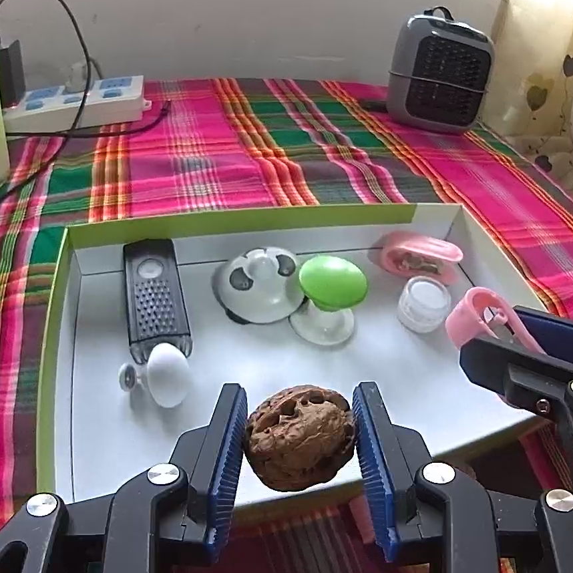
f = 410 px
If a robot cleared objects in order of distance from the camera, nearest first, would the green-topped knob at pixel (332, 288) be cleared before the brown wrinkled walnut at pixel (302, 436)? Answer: no
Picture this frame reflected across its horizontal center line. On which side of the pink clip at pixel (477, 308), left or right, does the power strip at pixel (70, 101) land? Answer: left
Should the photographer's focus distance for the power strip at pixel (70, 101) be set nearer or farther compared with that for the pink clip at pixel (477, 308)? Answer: farther
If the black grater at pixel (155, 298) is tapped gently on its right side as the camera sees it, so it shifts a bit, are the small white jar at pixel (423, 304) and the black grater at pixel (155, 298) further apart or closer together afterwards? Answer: further apart
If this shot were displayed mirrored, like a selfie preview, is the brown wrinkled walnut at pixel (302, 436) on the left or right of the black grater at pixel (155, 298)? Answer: left
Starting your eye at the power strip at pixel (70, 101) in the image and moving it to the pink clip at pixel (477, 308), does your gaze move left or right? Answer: right
